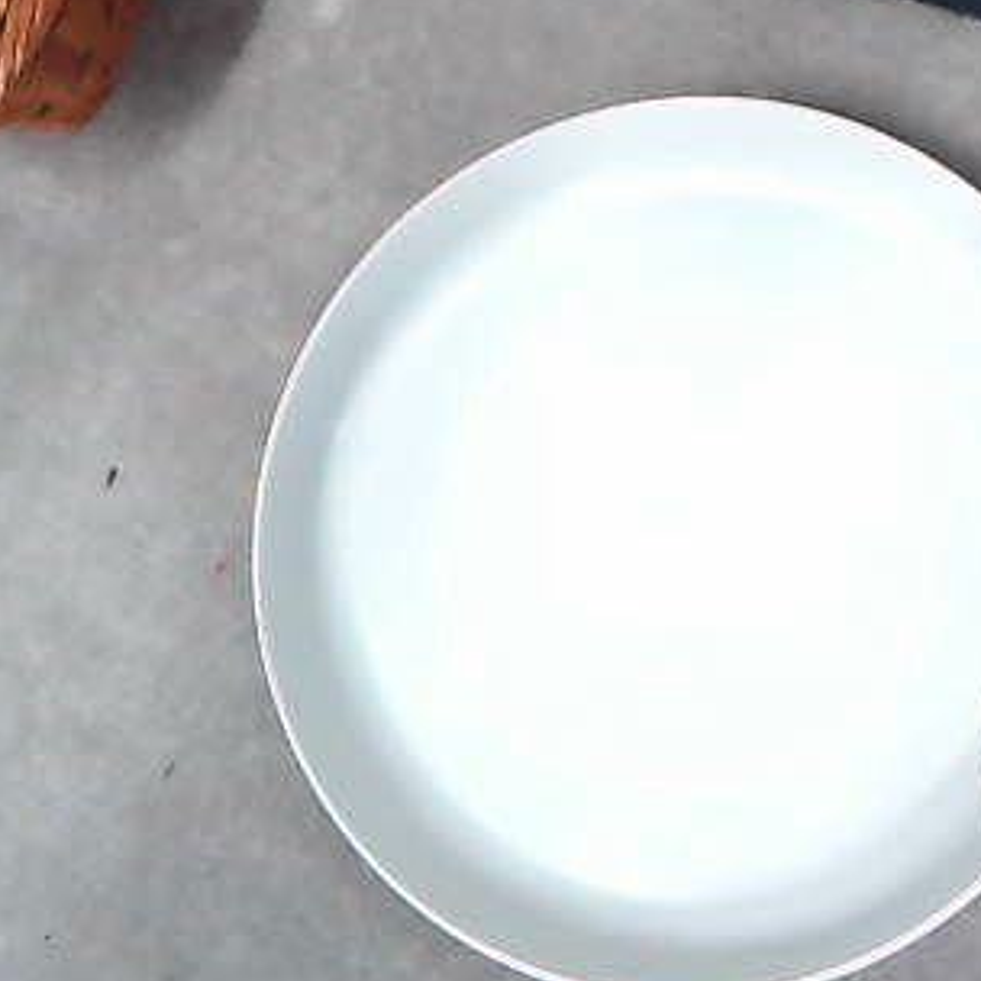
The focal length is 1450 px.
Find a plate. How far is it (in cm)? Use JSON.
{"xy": [701, 459], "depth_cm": 31.2}
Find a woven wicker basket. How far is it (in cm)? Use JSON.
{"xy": [27, 56], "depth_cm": 34.6}
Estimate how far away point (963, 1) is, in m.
0.311
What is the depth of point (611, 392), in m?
0.324
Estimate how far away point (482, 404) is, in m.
0.335
